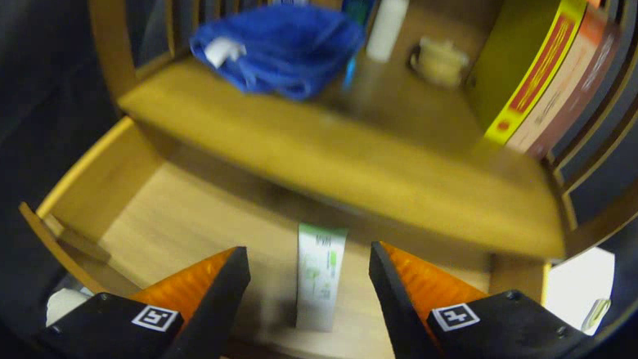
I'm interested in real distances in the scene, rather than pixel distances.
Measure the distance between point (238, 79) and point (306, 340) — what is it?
31.5cm

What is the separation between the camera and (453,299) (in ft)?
0.287

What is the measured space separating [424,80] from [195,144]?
355 mm

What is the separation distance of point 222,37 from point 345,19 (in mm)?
159

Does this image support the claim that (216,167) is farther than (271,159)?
Yes

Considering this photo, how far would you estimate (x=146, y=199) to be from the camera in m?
0.270

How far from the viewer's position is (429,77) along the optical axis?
37.5cm

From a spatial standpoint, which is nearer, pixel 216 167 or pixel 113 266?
pixel 113 266

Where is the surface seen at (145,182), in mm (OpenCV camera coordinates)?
(-213, 11, 281)

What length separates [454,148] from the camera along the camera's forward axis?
10.65 inches

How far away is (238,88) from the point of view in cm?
27.0

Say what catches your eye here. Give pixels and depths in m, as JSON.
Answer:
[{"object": "countertop", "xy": [355, 157], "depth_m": 0.237}, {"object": "tube", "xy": [320, 275], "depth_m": 0.247}]

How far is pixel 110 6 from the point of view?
5.53 inches

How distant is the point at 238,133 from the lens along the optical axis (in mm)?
232

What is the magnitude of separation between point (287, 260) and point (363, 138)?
157 millimetres

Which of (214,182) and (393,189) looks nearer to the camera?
(393,189)

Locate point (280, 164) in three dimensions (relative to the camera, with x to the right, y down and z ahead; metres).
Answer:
(-0.031, -0.014, 0.219)

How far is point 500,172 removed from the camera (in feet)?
0.848
